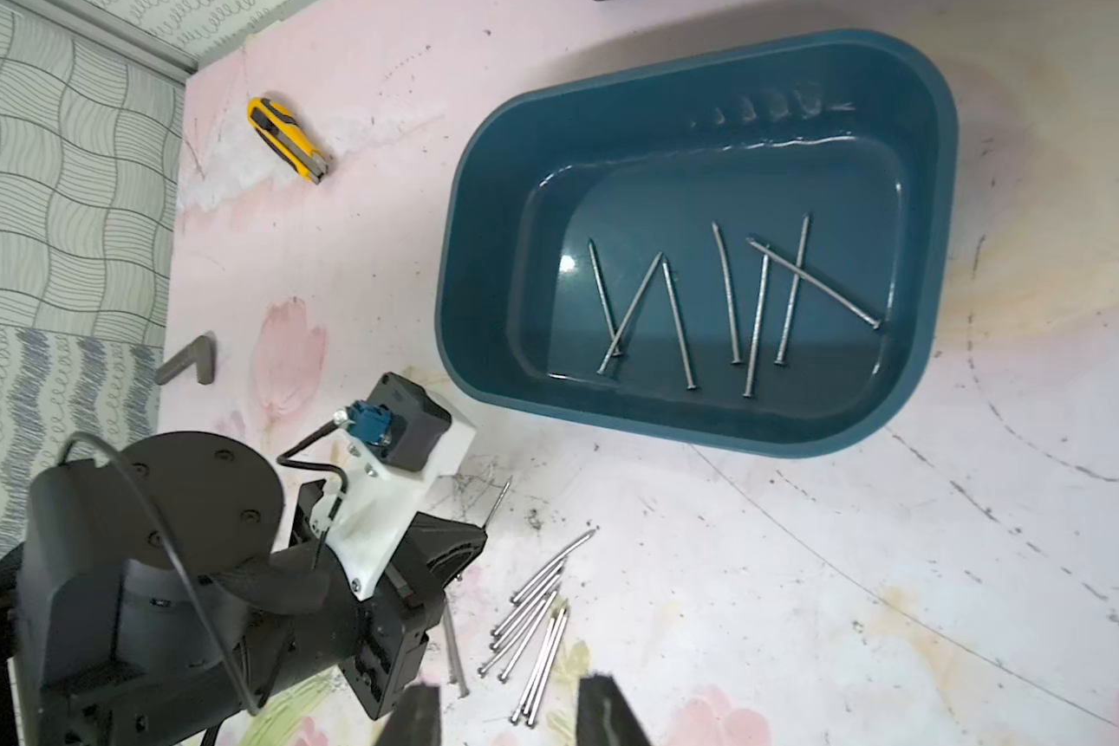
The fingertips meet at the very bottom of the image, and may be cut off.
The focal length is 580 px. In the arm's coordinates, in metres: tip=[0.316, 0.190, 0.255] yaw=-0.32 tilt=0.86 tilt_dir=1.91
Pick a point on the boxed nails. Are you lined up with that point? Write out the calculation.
Boxed nails: at (795, 277)
Spot straight below the gripper: (787, 566)
Error right in the image ≈ 0.016 m
Error up in the image ≈ 0.133 m
Image right, in the arm's axes = (cos(yaw), sin(yaw)) = (cos(-0.32), sin(-0.32)) = (0.949, -0.315)
Image up, in the arm's axes = (-sin(yaw), cos(yaw)) = (0.315, 0.949)
Move = error right · image right + error up · image up = 0.016 · (0.949, -0.315) + 0.133 · (0.315, 0.949) = (0.057, 0.121) m
New position = tip + move = (0.316, 0.190) + (0.057, 0.121) = (0.373, 0.311) m
Length of the move = √(0.057² + 0.121²) = 0.134 m
Lined up (within 0.02 m)? 0.134 ≥ 0.02, so no
